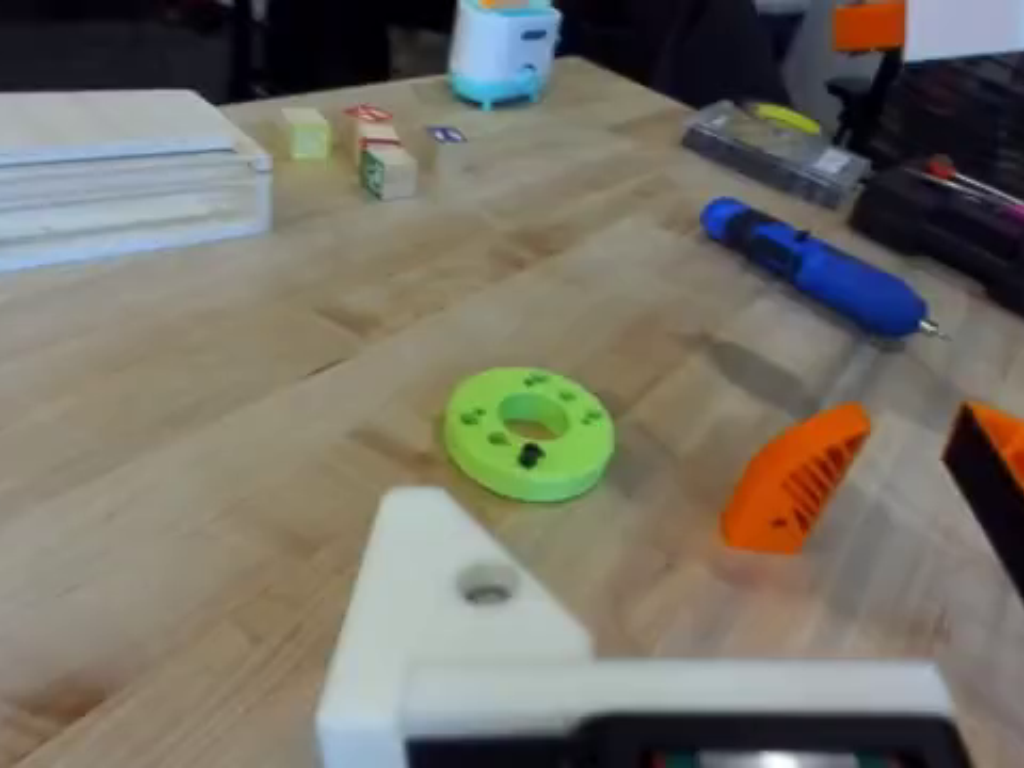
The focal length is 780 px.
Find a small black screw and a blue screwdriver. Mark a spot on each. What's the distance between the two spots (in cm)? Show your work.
Small black screw: pixel (534, 451), depth ≈ 37.6 cm
Blue screwdriver: pixel (845, 284), depth ≈ 61.0 cm
Gap across the image ≈ 25.4 cm
Depth gap = 61.0 − 37.6 = 23.4 cm
Distance = √(gap across the image² + depth gap²) = √(25.4² + 23.4²) = 34.5 cm
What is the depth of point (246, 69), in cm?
264.7
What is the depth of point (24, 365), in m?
0.37
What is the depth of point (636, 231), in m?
0.67
